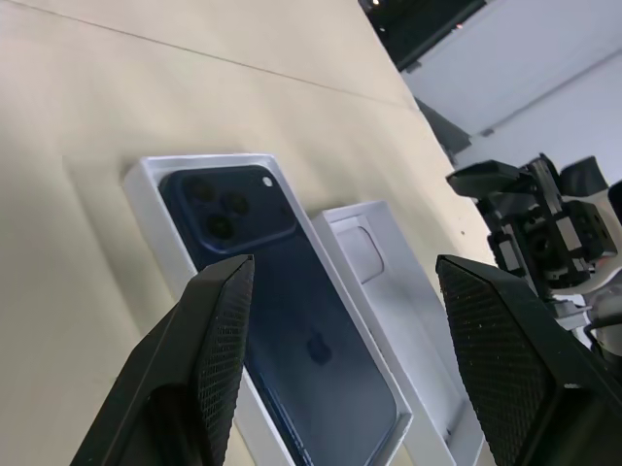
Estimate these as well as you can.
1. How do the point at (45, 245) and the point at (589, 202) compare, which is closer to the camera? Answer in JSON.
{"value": "point at (45, 245)"}
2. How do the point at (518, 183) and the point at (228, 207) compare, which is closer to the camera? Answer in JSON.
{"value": "point at (228, 207)"}
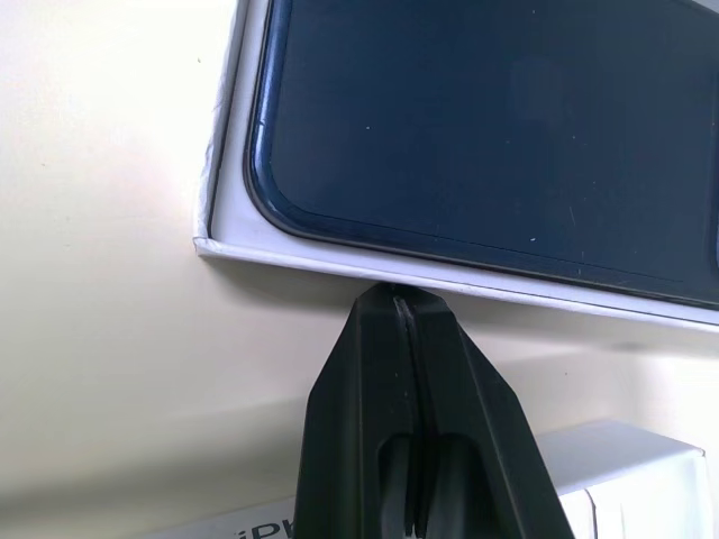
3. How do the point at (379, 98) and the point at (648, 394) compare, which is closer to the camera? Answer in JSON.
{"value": "point at (379, 98)"}
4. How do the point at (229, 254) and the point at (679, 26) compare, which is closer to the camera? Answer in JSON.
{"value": "point at (229, 254)"}
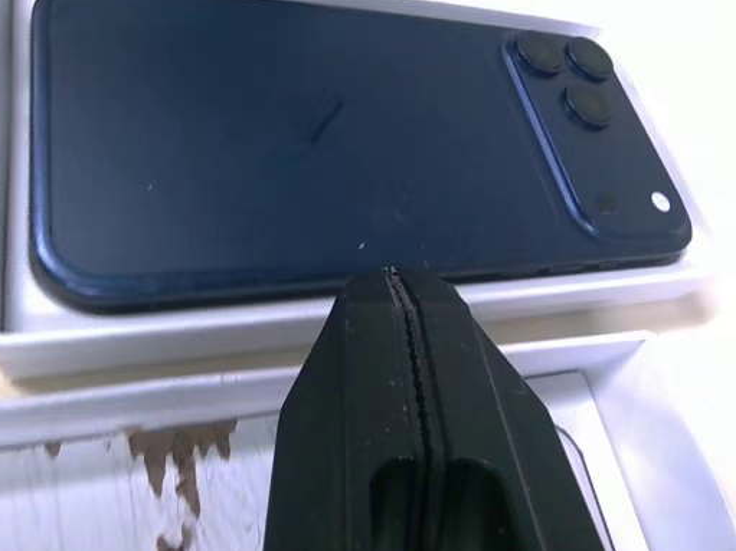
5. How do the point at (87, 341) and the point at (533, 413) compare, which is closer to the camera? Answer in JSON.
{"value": "point at (533, 413)"}
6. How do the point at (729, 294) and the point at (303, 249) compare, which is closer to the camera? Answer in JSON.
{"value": "point at (303, 249)"}
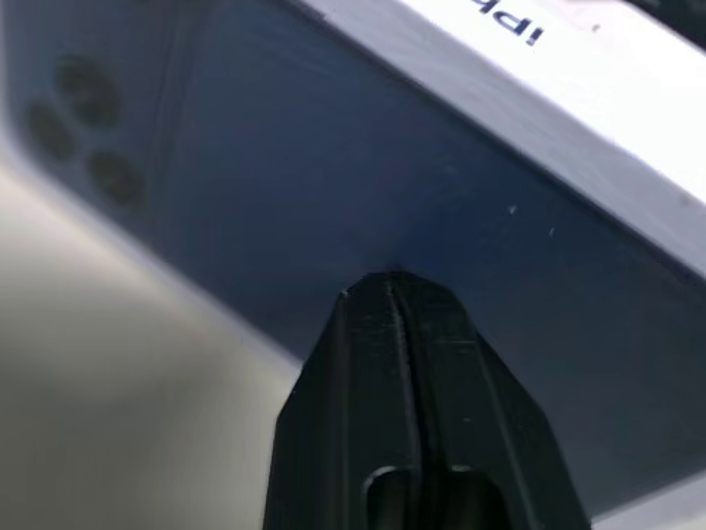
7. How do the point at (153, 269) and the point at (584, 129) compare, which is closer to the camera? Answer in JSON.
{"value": "point at (584, 129)"}
